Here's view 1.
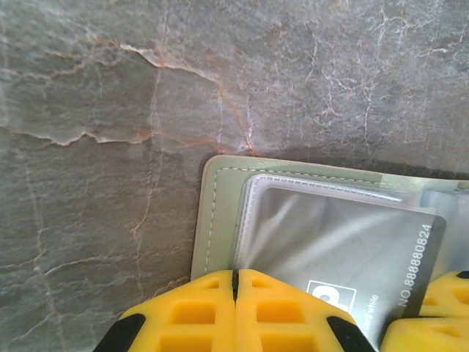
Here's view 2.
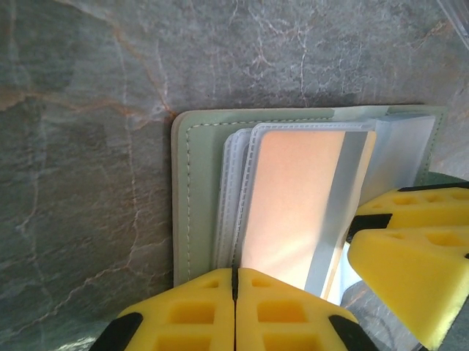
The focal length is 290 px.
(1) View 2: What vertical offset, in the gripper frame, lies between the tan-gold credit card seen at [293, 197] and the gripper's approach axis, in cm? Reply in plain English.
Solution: To bring the jaws onto the tan-gold credit card seen at [293, 197] vertically in the wrist view, the gripper should travel 2.2 cm up.
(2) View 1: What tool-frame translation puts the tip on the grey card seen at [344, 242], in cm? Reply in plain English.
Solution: I can touch the grey card seen at [344, 242] with my fingertips by moving 3.7 cm to the right, 1.0 cm up and 0.9 cm forward.
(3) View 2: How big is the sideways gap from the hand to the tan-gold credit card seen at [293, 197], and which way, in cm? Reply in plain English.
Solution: Seen from the wrist camera, the tan-gold credit card seen at [293, 197] is offset from the fingertips by 2.0 cm to the right.
